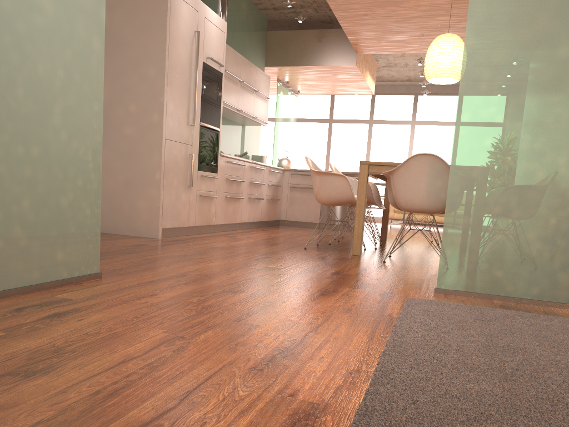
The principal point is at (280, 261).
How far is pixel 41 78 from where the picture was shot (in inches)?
77.6

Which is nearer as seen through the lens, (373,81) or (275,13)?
(275,13)

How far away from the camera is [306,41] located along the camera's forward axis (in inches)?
318

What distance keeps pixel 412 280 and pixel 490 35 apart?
4.67 ft

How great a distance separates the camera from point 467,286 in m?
2.65

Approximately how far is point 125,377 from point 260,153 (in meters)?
12.3

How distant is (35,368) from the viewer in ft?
4.00

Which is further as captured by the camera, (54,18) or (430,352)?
(54,18)

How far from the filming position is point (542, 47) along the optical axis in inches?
95.5

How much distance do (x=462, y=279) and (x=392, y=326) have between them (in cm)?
96

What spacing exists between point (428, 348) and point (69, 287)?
153cm

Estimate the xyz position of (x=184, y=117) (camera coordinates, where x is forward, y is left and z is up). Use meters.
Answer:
(4.68, 0.92, 1.37)

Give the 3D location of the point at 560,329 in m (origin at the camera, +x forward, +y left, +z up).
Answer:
(1.95, -1.11, -0.27)

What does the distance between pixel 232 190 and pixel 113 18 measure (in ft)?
7.26

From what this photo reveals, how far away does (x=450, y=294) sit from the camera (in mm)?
2670

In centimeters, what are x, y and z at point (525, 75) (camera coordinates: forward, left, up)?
(246, -123, 93)

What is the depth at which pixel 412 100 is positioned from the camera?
38.7ft

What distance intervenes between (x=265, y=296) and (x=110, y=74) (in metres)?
3.23

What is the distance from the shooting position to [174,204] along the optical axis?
4.68m

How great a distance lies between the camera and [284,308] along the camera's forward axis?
2068 millimetres

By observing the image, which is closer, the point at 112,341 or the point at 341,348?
the point at 112,341

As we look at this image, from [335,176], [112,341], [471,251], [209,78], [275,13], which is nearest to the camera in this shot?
[112,341]

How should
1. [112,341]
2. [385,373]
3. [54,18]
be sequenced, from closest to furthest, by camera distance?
1. [385,373]
2. [112,341]
3. [54,18]
